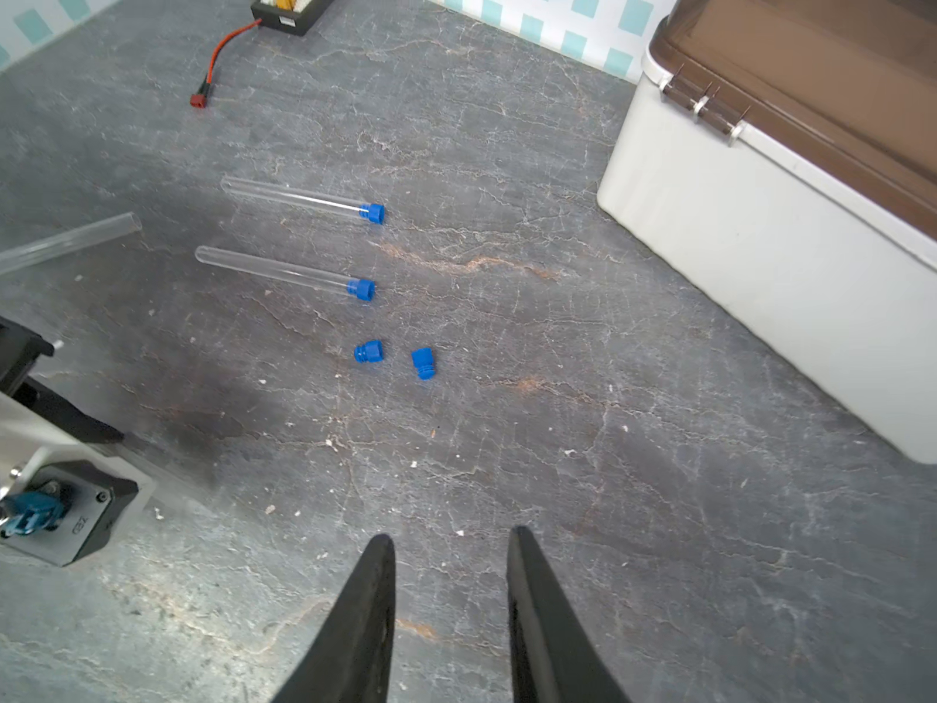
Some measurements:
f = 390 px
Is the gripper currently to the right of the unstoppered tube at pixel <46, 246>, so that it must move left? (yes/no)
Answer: Yes.
